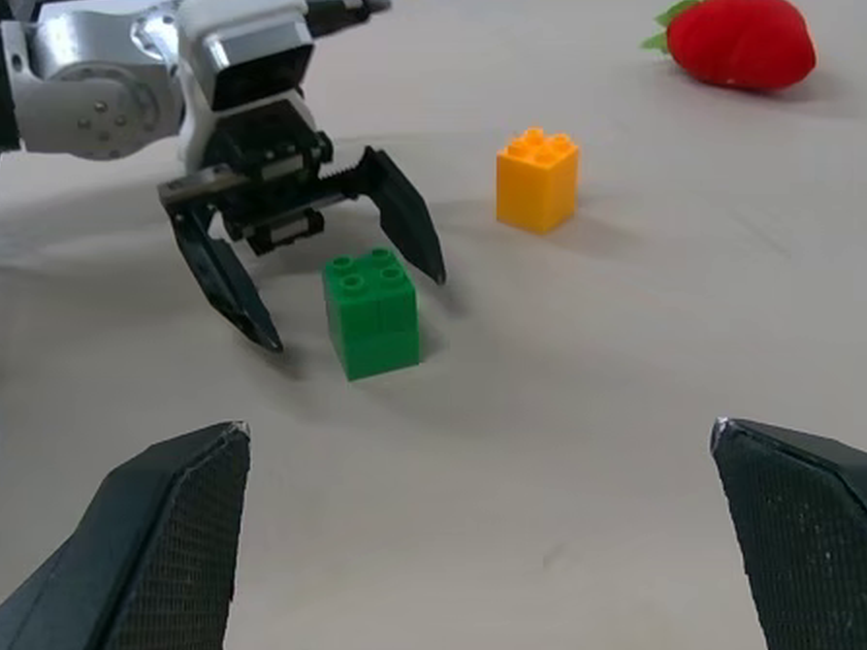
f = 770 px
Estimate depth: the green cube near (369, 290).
I'd say 29.1 cm.
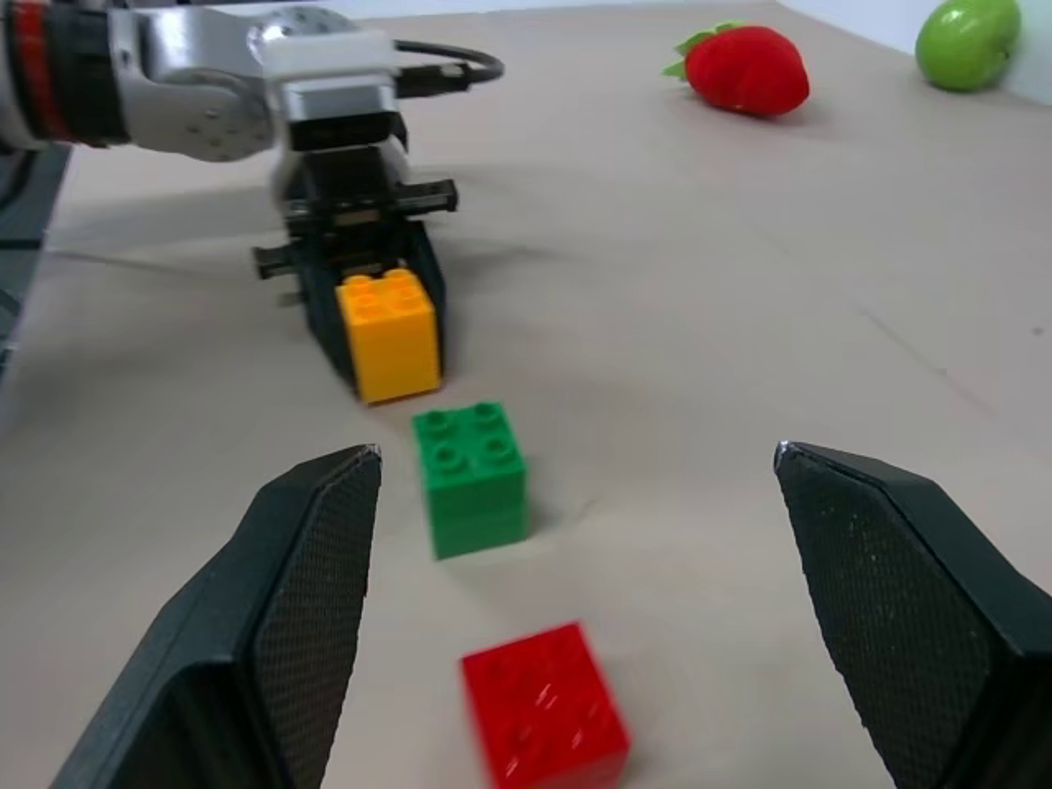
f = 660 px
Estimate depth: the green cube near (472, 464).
I'd say 19.3 cm.
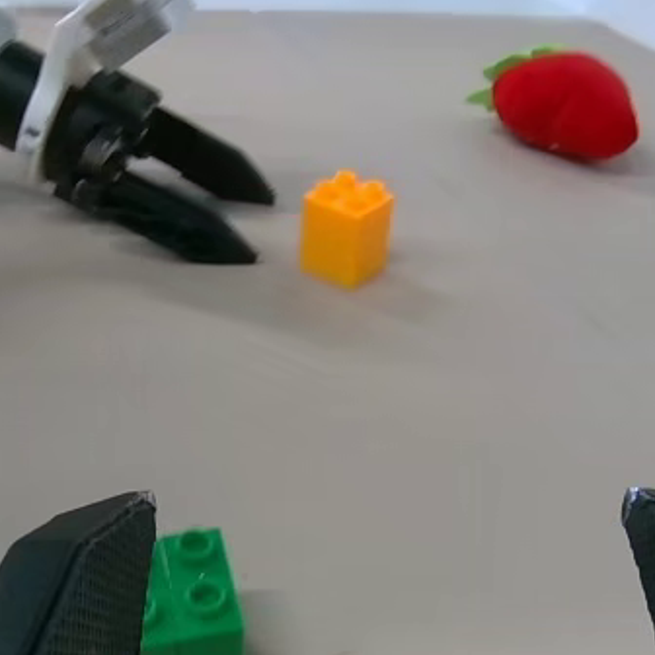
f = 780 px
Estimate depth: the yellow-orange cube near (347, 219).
I'd say 33.7 cm.
